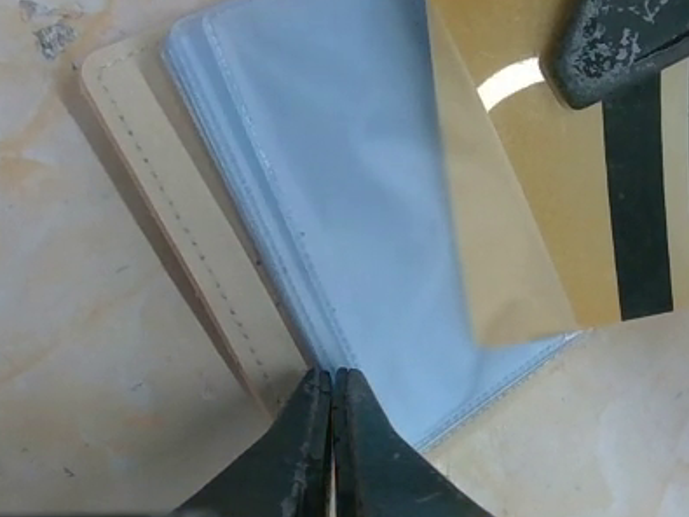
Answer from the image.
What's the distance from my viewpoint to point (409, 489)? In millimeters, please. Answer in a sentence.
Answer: From the lens, point (409, 489) is about 87 mm away.
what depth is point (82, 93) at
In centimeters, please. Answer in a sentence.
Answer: In camera coordinates, point (82, 93) has a depth of 14.6 cm.
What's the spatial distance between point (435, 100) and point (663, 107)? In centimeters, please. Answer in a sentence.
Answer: The estimated distance from point (663, 107) to point (435, 100) is 4.9 cm.
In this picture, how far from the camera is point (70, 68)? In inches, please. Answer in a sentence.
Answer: The estimated depth of point (70, 68) from the camera is 5.7 in.
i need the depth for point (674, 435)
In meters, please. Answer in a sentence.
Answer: The camera sees point (674, 435) at a depth of 0.184 m.
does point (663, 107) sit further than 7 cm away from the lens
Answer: Yes.
